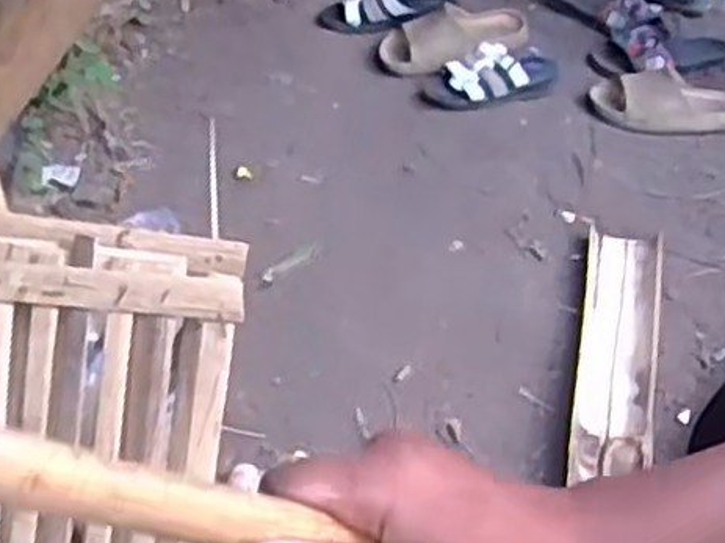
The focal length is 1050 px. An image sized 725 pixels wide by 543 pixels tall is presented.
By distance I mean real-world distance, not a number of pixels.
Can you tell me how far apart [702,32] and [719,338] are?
818 mm

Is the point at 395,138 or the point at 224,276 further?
the point at 395,138

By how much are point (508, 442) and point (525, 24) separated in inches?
34.75

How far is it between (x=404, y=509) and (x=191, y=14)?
1.685 m

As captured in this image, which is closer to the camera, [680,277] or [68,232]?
[68,232]

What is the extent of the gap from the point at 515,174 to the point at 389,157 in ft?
0.643

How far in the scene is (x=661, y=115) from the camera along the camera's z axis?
169.4 centimetres

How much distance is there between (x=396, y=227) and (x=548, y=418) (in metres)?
0.405

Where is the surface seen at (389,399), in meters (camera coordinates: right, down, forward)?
(0.033, 0.157, 1.272)

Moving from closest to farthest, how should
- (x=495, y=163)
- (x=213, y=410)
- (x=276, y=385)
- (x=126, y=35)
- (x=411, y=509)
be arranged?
(x=411, y=509) → (x=213, y=410) → (x=276, y=385) → (x=495, y=163) → (x=126, y=35)

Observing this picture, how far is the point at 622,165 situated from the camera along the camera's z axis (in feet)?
5.302

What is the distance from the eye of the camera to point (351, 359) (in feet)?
4.454

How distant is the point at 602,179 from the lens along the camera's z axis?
5.240ft

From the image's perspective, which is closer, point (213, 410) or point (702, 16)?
point (213, 410)

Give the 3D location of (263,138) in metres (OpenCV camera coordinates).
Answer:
(-0.144, -0.198, 1.620)

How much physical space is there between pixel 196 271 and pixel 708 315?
0.809 meters

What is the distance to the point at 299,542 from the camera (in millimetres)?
338

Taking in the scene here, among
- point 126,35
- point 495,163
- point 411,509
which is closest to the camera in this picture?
point 411,509

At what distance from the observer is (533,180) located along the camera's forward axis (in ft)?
5.256

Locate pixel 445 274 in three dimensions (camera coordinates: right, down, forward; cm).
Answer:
(11.6, 0.4, 144.9)

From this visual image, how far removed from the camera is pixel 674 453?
118.7 cm

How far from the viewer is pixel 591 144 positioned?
1.658m

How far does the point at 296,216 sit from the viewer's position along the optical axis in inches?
60.87
